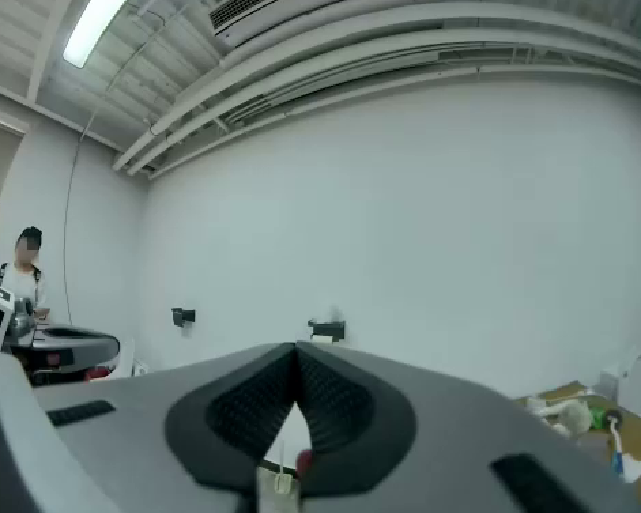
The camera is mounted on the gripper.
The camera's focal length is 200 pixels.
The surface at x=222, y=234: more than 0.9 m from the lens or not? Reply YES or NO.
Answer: YES
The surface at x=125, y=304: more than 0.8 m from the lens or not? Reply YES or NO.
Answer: YES
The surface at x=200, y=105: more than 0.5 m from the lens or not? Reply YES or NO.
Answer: YES
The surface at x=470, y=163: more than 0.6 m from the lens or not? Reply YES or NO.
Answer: YES
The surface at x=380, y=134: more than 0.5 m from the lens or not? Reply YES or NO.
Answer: YES
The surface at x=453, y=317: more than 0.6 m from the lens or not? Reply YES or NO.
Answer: YES
